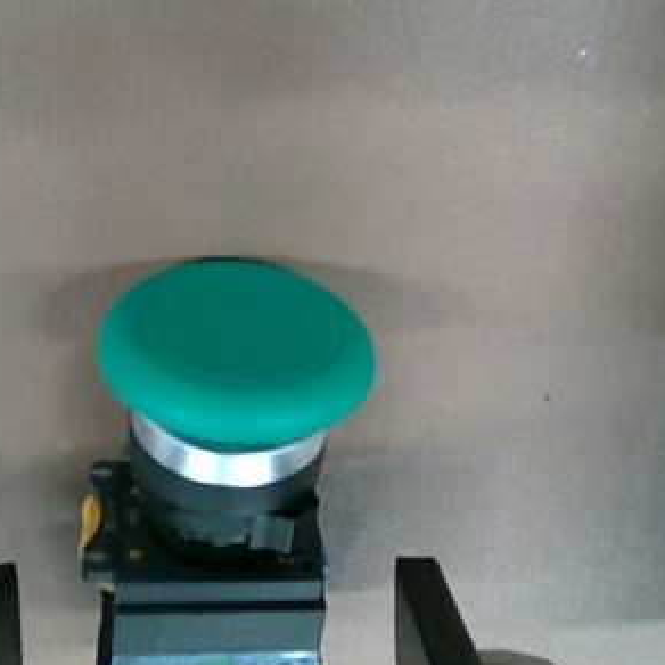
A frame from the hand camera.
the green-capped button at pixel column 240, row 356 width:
1.5 in
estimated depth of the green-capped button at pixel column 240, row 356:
4.6 in
